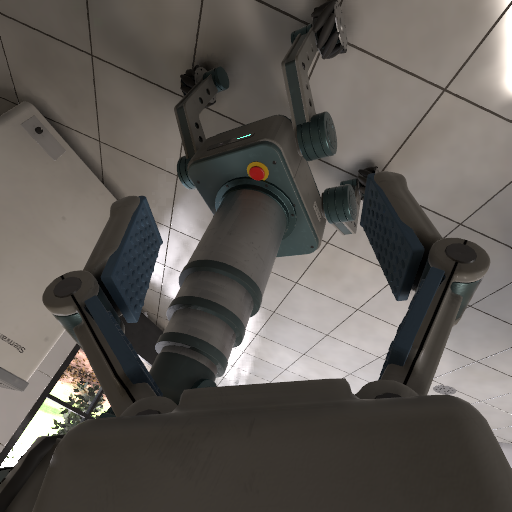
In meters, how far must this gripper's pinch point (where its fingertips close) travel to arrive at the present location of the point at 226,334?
0.44

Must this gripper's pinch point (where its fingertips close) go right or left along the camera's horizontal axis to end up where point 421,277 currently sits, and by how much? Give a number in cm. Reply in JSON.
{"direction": "right", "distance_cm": 5.0}

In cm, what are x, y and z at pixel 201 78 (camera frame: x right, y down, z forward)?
(-15.1, -49.1, 92.7)

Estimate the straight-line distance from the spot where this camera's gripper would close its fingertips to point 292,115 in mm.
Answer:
627

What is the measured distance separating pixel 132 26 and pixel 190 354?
946 millimetres

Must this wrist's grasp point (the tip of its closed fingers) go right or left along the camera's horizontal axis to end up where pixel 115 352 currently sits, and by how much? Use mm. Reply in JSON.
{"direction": "left", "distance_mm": 35}

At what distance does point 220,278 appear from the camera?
22.65 inches

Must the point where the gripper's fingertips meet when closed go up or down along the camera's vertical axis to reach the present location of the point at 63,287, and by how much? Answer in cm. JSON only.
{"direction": "down", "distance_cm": 2.6}

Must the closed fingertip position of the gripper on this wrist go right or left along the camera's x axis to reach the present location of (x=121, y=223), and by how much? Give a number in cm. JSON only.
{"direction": "left", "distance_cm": 4.8}

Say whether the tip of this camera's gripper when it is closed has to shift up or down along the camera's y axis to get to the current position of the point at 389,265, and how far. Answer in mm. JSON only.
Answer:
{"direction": "down", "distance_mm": 20}

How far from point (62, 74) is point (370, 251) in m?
1.27

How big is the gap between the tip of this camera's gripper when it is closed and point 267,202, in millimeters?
578

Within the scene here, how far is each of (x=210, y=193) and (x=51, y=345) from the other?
2.803 ft

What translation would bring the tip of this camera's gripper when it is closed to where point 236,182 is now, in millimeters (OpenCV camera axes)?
(-43, -144, 595)

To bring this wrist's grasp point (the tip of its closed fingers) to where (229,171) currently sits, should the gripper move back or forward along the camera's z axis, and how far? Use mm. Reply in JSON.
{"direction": "forward", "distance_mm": 588}

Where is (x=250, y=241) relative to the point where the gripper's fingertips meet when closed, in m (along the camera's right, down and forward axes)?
(-0.011, -0.011, 0.495)

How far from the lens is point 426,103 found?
0.88m

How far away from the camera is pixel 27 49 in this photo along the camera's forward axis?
1.10m

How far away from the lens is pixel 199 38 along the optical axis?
0.92 m

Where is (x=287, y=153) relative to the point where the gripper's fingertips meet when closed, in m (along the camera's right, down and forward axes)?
(0.063, -0.192, 0.545)
